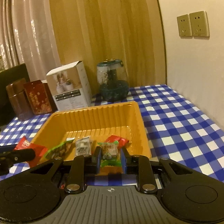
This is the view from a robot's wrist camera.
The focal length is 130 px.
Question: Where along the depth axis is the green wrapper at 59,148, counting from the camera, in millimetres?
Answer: 288 mm

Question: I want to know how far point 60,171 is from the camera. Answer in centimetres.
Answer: 7.5 cm

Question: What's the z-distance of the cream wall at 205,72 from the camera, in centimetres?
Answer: 31.2 cm

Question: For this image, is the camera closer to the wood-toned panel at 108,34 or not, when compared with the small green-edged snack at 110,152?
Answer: no

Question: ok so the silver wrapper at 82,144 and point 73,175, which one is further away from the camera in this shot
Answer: the silver wrapper at 82,144

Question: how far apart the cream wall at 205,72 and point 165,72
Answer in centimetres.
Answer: 29.7 cm

